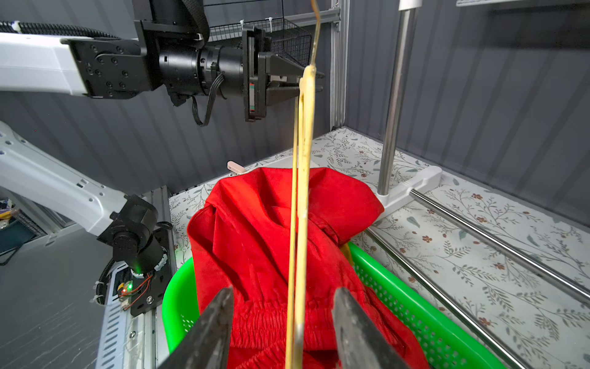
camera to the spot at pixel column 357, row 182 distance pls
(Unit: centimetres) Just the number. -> 30.5
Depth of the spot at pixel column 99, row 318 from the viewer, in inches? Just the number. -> 14.7
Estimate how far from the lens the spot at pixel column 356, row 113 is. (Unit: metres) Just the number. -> 0.844
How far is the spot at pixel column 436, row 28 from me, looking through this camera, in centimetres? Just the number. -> 51.6
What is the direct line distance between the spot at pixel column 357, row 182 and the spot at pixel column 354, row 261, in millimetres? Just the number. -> 108
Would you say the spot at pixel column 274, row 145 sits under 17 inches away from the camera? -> nope
